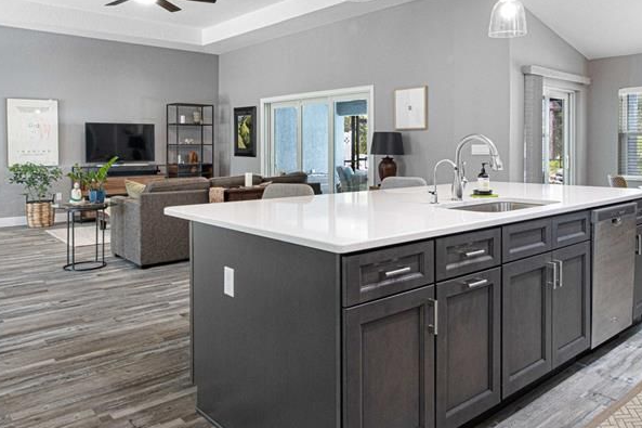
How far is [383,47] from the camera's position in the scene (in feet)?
21.5

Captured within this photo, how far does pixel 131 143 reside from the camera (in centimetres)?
902

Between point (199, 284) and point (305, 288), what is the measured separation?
2.62 ft

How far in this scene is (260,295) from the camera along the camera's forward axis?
2158 millimetres

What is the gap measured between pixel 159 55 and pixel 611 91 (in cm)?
712

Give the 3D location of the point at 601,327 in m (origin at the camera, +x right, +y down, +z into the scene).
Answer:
(1.60, 0.64, 3.14)

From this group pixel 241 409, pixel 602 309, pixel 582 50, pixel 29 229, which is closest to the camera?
pixel 241 409

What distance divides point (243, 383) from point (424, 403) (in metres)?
0.73

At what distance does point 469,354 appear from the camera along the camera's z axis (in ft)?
7.53

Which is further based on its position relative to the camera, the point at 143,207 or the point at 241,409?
the point at 143,207

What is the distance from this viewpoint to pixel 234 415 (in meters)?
2.39

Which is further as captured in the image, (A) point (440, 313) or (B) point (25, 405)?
(B) point (25, 405)

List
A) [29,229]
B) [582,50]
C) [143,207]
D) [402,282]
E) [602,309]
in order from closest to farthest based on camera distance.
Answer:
[402,282], [602,309], [143,207], [582,50], [29,229]

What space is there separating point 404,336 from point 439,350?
0.21 meters

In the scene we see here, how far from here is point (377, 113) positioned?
22.2 feet

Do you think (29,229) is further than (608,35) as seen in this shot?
Yes

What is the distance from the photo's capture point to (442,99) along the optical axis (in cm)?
590

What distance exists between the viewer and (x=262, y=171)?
8.98 m

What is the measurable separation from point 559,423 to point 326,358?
1.31 meters

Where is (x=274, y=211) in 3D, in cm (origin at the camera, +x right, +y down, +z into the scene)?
(-21, -2, 250)

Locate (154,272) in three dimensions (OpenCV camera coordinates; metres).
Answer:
(-1.58, 0.53, 5.27)

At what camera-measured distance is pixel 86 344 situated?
348 cm

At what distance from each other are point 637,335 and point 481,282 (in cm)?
196
